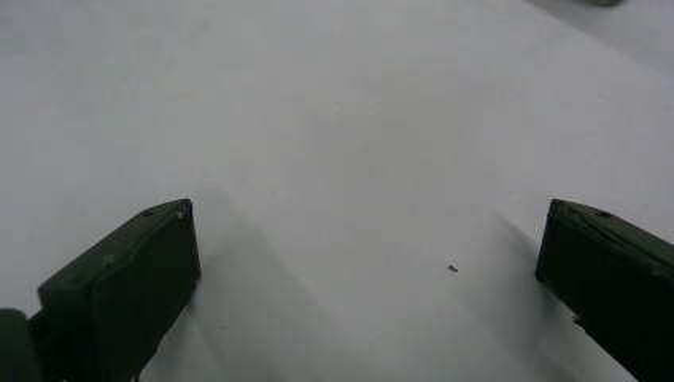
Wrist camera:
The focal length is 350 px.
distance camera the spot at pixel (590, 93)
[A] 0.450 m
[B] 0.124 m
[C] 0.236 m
[B]
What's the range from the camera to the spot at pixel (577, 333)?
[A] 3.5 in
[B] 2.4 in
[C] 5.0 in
[A]
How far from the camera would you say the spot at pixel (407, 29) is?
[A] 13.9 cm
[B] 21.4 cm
[A]
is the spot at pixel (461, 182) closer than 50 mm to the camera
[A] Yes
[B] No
[B]
